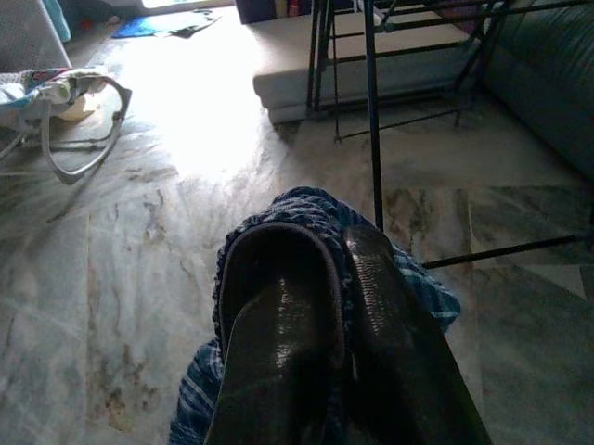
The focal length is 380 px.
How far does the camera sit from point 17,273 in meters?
0.949

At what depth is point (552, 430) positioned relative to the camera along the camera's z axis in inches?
24.93

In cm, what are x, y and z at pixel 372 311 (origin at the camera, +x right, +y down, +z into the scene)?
(1.2, 1.5, 6.2)

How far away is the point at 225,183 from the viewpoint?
44.90 inches

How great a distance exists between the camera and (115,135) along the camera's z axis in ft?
4.465

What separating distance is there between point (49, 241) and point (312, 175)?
752mm

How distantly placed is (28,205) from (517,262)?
135.9 cm

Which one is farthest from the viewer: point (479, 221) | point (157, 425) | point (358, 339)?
point (479, 221)

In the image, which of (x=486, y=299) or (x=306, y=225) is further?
(x=486, y=299)

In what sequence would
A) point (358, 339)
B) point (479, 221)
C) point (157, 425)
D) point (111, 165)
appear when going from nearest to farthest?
point (358, 339)
point (157, 425)
point (479, 221)
point (111, 165)

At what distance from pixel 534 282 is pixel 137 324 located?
34.67 inches

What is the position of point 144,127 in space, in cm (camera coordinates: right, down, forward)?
(-58.0, -35.4, 140.0)

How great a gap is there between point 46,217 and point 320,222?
1254mm

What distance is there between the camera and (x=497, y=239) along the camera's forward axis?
913mm

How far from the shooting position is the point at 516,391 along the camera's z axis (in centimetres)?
68.0

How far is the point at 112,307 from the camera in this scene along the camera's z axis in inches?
33.85

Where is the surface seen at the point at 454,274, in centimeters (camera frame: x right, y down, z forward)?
(35.1, 11.9, 85.4)

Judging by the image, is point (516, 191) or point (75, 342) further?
point (516, 191)

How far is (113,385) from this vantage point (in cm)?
73.9

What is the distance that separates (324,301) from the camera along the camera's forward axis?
6.2 cm

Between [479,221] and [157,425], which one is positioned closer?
[157,425]

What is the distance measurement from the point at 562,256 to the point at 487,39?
2.250 ft

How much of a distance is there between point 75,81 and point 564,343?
59.75 inches
